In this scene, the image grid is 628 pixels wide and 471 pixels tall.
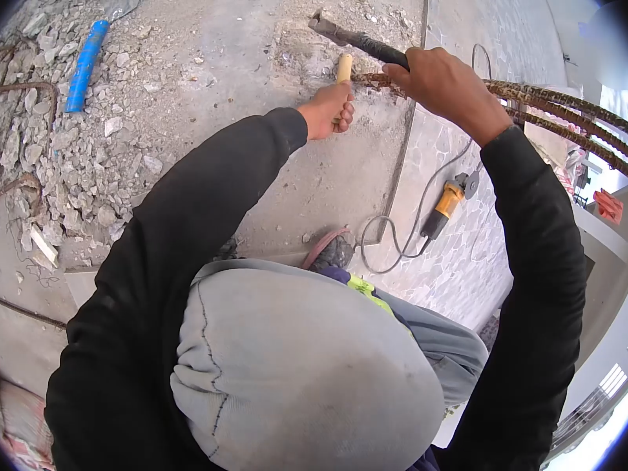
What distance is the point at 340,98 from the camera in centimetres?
34.9

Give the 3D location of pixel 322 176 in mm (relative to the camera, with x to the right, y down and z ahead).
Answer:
(18, -131, 526)

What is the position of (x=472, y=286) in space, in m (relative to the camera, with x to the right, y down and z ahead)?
(1.258, 0.403, 1.601)

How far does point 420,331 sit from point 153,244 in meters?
0.385

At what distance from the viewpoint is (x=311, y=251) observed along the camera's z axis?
1.842ft

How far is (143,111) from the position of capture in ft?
0.928

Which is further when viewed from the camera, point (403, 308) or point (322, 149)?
point (322, 149)

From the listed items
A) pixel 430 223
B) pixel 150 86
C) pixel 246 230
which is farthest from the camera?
pixel 430 223

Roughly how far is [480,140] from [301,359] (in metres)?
0.239

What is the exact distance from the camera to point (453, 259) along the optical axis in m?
1.059

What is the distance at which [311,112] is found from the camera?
0.324 meters

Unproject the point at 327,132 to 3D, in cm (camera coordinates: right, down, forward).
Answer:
(2.3, -17.1, 37.9)

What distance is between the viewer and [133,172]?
31.3cm

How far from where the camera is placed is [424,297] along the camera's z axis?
1.059m

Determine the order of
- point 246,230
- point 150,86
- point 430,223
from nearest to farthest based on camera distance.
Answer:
point 150,86 → point 246,230 → point 430,223

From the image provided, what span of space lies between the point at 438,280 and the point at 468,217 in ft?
1.098

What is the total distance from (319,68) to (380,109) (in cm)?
18.6

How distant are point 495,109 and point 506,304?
0.215m

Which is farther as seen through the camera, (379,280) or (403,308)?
(379,280)

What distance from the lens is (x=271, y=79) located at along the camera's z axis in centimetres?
37.3

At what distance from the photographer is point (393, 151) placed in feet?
1.904

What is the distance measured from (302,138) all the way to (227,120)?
0.155 metres
